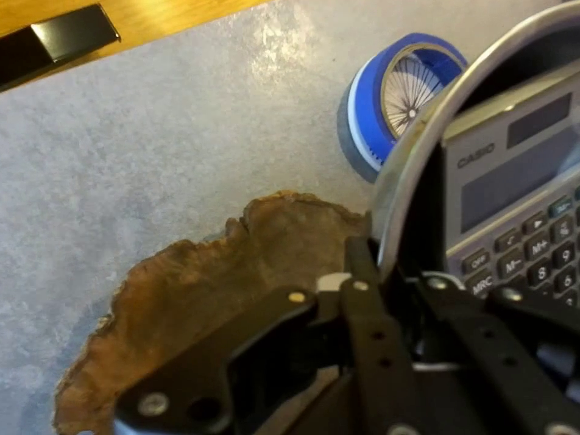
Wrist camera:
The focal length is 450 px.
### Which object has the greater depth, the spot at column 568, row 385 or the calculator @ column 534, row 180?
The calculator @ column 534, row 180

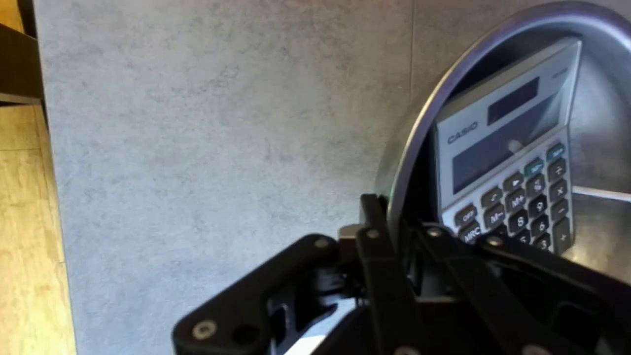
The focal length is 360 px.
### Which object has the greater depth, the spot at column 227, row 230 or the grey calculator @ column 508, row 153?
The spot at column 227, row 230

